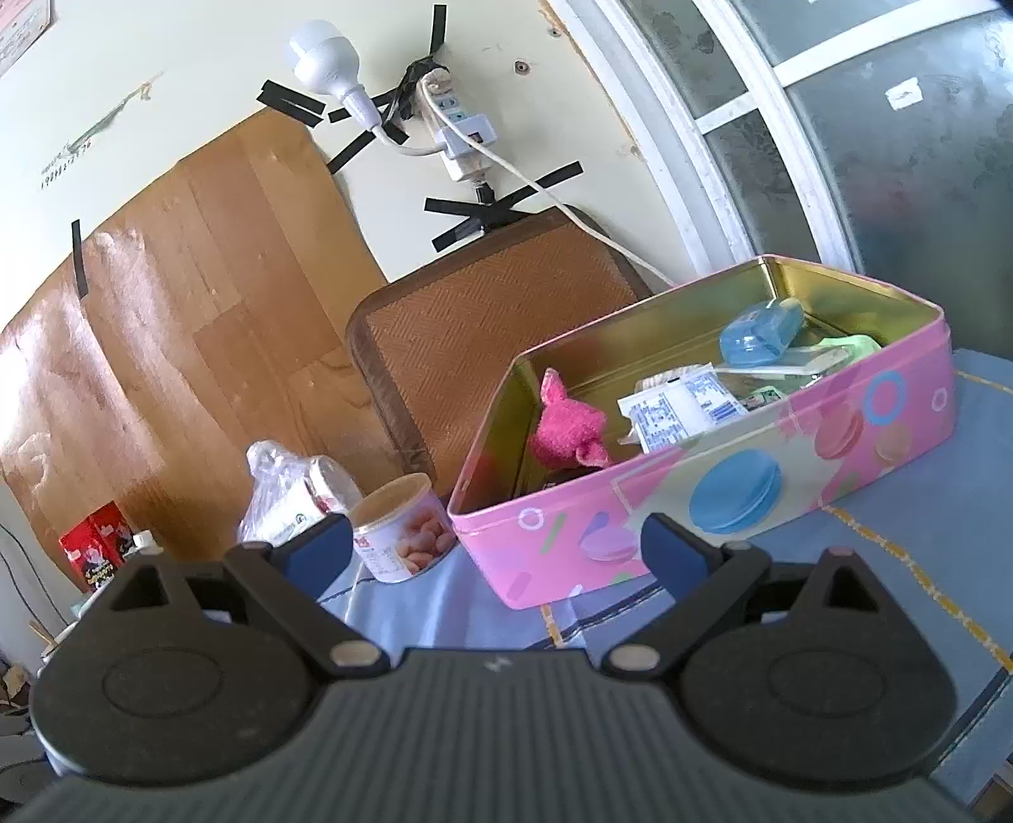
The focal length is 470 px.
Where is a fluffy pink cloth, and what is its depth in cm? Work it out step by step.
Position in the image: (567, 423)
Edges: (540, 419), (606, 416)
Apparent size = √((606 - 540)² + (419 - 416)²) = 66 px
Real size ≈ 5.1 cm
Depth = focal length × real size / apparent size = 470 × 5.1 / 66 = 36.3 cm
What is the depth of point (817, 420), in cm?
18.0
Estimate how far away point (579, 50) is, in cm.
55.6
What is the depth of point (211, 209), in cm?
50.3
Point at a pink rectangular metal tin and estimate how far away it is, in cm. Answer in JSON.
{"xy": [729, 500], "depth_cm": 20.3}
